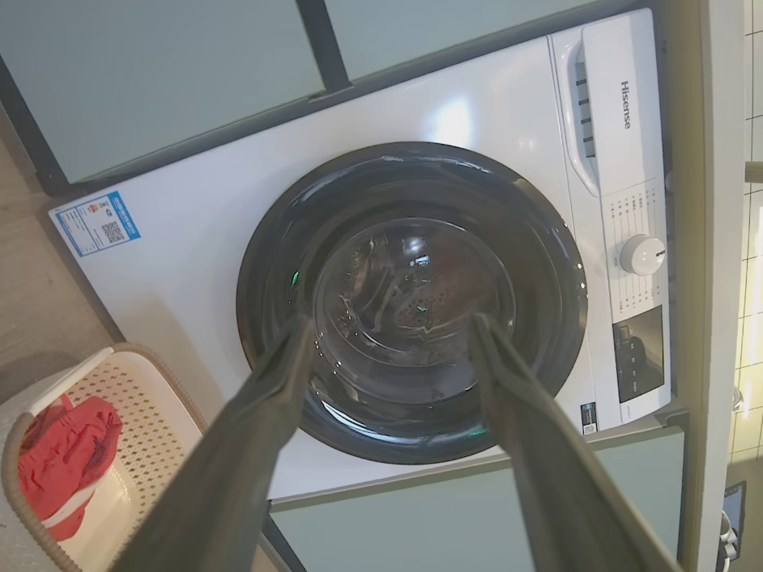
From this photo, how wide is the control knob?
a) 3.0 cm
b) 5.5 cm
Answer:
b
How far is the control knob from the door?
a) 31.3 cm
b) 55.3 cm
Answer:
a
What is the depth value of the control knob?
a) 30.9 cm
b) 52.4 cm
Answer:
b
